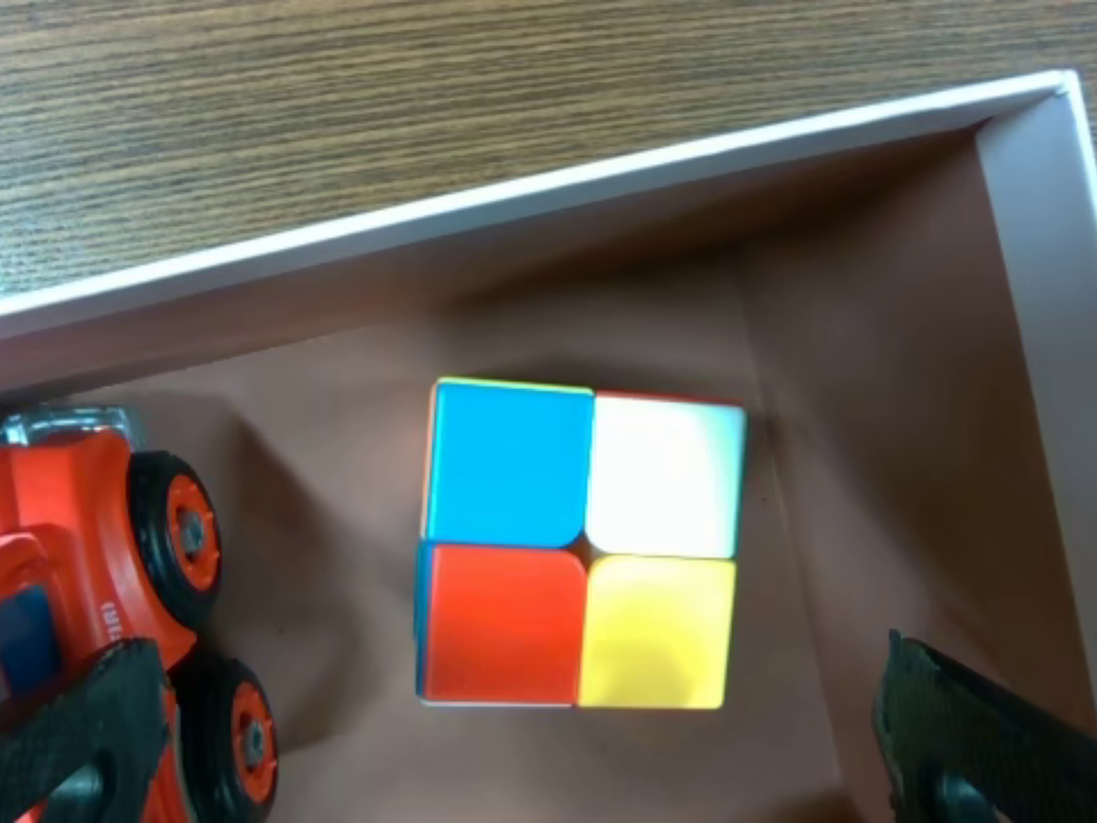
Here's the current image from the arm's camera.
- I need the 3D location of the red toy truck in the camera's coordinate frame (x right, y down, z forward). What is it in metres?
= (-0.076, 0.019, 0.109)
